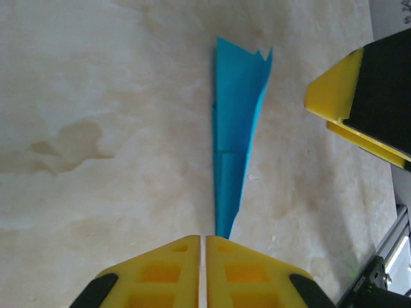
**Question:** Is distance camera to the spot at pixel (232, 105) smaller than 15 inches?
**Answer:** yes

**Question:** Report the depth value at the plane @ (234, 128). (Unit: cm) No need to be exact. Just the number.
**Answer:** 23

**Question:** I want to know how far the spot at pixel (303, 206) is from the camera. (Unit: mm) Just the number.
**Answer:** 304

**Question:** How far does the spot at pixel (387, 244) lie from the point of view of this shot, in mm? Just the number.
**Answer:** 491

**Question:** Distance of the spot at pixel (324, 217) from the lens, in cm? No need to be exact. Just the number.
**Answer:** 34

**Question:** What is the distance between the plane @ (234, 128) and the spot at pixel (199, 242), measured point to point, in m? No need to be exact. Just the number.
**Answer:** 0.16

